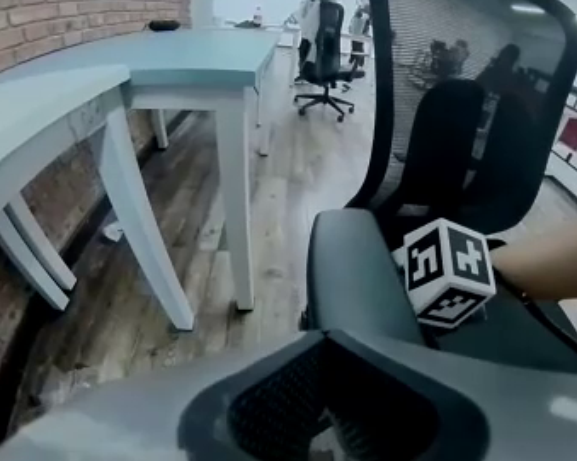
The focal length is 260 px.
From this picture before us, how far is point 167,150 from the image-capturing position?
162.8 centimetres

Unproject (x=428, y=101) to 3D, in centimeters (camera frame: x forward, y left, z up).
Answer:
(33.8, -22.0, 20.5)

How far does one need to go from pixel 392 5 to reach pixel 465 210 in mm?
410

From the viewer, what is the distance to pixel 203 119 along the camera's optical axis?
6.646ft

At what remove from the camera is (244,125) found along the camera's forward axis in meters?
0.427

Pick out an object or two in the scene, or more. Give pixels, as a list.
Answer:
- black mesh office chair (465, 84)

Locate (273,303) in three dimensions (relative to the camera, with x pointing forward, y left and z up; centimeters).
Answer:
(91.2, 5.7, -26.3)

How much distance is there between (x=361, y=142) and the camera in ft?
6.502

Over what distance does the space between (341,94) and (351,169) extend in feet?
6.019

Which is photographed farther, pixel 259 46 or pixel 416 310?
pixel 259 46

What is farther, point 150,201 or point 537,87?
point 150,201

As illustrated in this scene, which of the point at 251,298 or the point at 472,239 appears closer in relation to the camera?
the point at 472,239

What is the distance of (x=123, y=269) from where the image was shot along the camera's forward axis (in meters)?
0.953

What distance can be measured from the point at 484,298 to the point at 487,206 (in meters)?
0.388

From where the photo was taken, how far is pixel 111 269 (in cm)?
94.4

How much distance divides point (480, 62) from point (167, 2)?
6.520 feet

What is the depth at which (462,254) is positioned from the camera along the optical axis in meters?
0.191

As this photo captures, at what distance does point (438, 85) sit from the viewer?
1.068 ft
